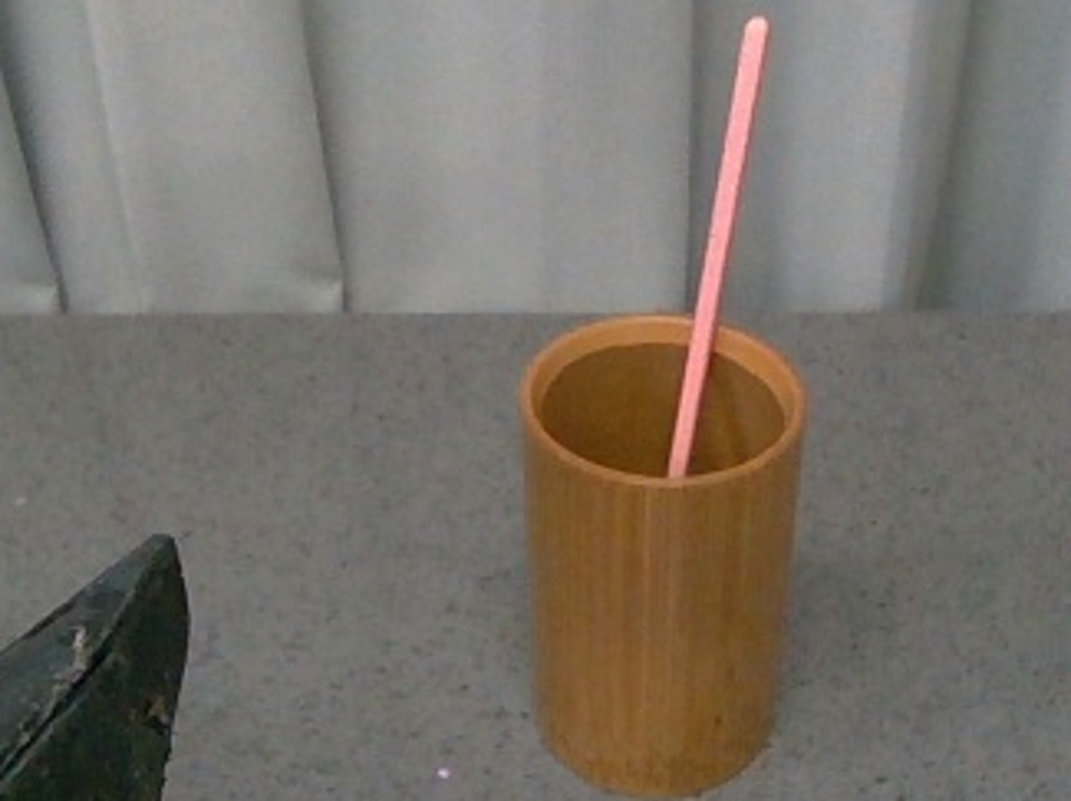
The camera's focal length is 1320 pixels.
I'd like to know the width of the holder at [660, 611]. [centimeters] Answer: 7.5 cm or so.
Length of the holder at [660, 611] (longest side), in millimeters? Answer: That's around 149 mm.
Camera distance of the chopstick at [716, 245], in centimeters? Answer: About 39.9 cm.
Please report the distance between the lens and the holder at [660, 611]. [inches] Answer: Close to 14.5 in.
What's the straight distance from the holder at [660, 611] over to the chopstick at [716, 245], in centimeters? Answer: It comes to 10.9 cm.
